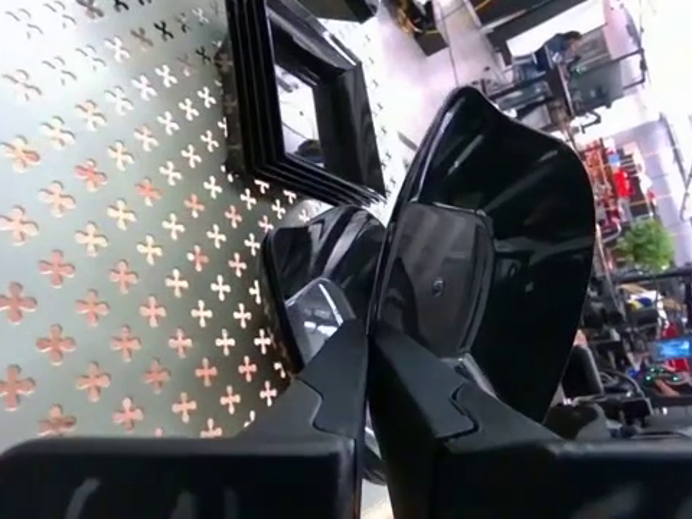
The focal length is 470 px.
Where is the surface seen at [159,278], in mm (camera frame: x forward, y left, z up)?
(128, 52, -5)

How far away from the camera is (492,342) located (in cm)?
14.2

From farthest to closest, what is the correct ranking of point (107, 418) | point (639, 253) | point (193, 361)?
point (639, 253)
point (193, 361)
point (107, 418)

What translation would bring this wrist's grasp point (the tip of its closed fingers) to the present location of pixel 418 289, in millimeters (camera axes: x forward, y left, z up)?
(16, -13, 12)

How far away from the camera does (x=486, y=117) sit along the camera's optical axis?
4.91 inches

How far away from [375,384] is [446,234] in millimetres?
55

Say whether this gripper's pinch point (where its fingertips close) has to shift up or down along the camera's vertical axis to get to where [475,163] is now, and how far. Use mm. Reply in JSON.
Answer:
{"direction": "up", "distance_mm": 46}

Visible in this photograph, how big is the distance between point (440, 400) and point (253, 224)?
113 mm

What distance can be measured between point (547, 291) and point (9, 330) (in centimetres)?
13.9

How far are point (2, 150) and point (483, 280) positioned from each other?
5.05 inches

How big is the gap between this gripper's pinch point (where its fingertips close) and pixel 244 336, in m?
0.053

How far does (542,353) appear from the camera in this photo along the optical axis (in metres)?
0.144

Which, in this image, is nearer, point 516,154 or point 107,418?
point 107,418

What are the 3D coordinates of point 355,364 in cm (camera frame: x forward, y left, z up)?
(8.0, -0.2, -1.8)

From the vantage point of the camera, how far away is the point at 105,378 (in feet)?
0.358

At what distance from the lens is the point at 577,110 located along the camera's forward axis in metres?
3.675

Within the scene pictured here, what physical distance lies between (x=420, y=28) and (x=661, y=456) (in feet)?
14.236

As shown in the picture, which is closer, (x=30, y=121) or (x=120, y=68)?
(x=30, y=121)

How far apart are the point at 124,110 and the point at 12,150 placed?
3.7cm

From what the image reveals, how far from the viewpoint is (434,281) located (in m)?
0.129

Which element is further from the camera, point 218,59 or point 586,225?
point 218,59

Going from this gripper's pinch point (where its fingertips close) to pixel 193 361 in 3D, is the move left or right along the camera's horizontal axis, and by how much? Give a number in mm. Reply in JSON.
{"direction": "left", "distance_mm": 49}

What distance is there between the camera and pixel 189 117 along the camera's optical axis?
15.5 centimetres

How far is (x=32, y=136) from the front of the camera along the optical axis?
10.8cm

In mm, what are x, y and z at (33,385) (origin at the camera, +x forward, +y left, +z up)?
(95, 66, -27)

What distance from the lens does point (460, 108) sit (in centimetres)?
11.9

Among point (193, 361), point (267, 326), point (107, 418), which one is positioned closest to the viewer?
point (107, 418)
